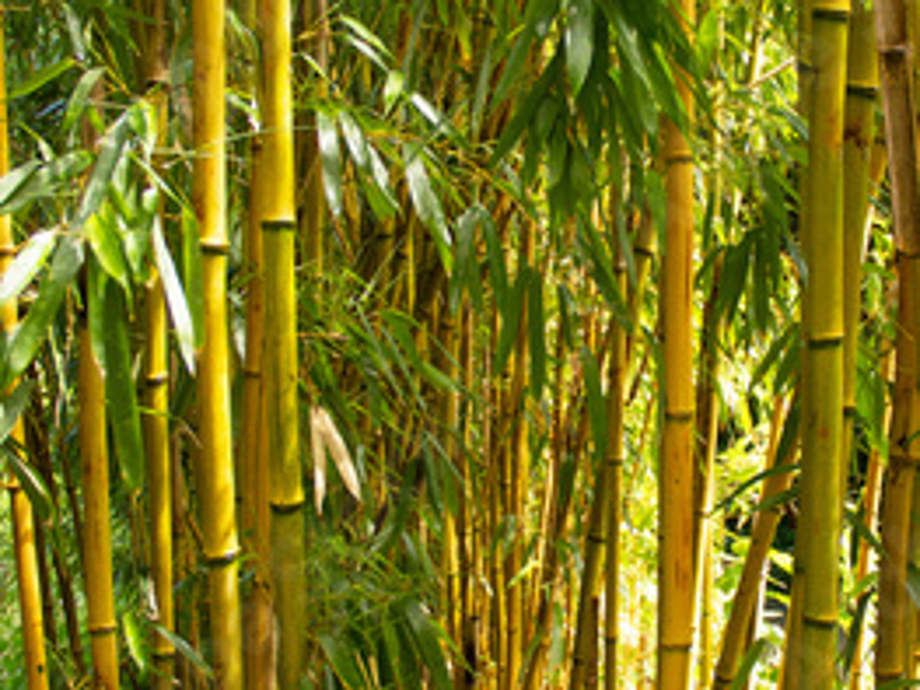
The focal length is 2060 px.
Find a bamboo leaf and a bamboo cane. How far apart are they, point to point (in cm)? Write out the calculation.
Bamboo leaf: pixel (120, 387), depth ≈ 208.4 cm
Bamboo cane: pixel (166, 513), depth ≈ 282.6 cm
Offset in the image plane ≈ 21.3 cm
Depth offset = 282.6 − 208.4 = 74.2 cm
Total distance = √(offset in the image plane² + depth offset²) = √(21.3² + 74.2²) = 77.2 cm
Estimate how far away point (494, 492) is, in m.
3.685
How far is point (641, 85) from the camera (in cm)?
233.2
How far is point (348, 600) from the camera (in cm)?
264.8
